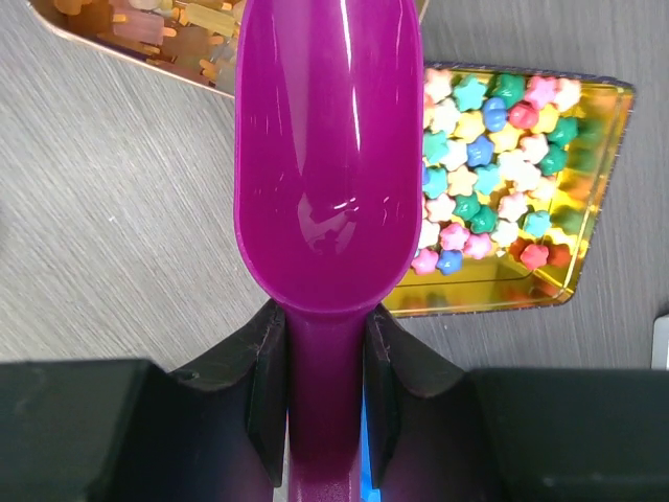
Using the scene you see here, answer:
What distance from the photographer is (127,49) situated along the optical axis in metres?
0.235

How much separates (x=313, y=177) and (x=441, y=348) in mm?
303

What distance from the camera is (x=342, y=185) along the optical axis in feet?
0.428

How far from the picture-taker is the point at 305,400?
0.399 ft

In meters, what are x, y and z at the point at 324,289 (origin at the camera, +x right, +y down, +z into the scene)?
(-0.003, 0.011, 0.119)

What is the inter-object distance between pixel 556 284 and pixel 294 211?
0.272 metres

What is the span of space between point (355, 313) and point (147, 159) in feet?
0.695

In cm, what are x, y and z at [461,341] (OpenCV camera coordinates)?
(12.0, 8.7, 39.0)

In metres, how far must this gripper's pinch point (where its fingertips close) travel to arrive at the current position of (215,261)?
0.177

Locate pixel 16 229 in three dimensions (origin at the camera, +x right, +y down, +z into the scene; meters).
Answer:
(-0.209, -0.014, 0.264)

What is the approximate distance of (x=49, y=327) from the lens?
0.294 meters

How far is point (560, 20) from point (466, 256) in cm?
18.6

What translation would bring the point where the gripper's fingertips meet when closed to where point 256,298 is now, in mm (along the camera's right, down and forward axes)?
(-60, 20, 173)

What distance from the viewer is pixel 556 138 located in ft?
0.964

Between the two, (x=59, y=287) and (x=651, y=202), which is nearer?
(x=59, y=287)

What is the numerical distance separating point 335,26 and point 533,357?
0.404 m

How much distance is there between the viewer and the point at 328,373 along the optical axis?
120 millimetres

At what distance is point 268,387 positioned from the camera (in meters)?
0.080

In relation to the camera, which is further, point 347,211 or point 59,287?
point 59,287

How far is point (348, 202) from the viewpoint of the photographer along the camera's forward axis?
131 millimetres

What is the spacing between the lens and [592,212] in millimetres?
295

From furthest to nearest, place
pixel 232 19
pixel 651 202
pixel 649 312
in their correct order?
pixel 649 312, pixel 651 202, pixel 232 19

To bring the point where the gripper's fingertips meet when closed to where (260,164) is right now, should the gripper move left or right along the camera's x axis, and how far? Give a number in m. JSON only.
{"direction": "left", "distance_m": 0.020}

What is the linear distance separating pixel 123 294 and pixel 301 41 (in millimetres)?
246

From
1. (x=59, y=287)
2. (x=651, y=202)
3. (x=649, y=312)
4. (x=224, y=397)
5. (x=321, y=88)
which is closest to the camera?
(x=224, y=397)

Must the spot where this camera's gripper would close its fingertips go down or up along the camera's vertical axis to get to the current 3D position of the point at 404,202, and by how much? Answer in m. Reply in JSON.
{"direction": "up", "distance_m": 0.033}

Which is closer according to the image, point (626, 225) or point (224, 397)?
point (224, 397)
